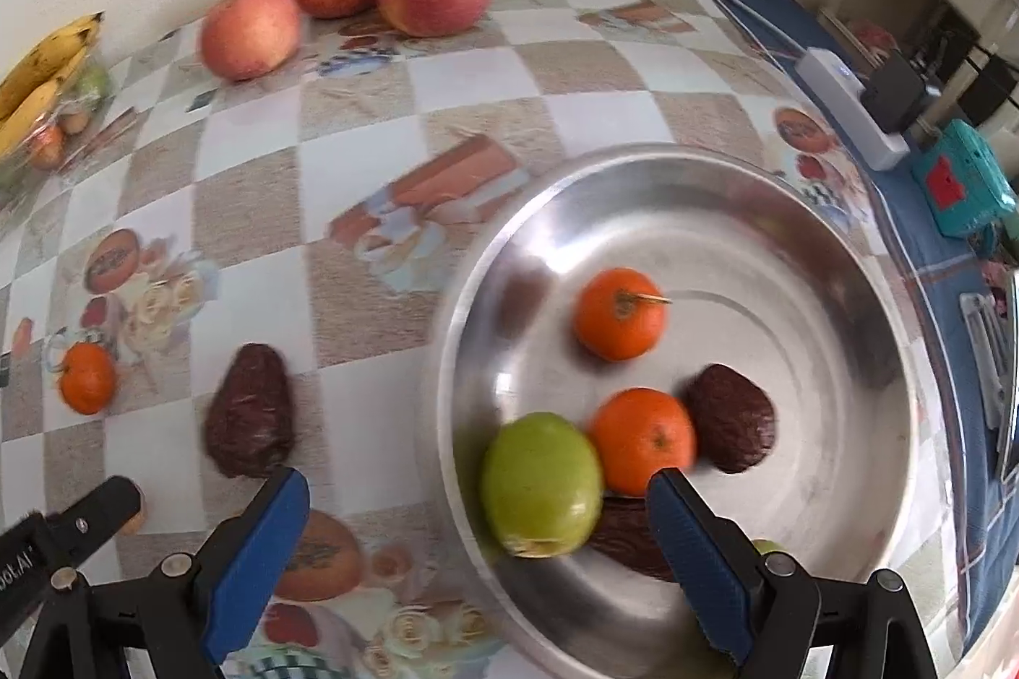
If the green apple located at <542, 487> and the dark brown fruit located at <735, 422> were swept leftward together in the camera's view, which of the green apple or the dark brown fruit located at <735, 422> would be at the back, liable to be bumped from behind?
the dark brown fruit
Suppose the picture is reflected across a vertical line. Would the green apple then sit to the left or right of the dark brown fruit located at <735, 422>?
right
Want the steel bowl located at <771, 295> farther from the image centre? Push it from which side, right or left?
left
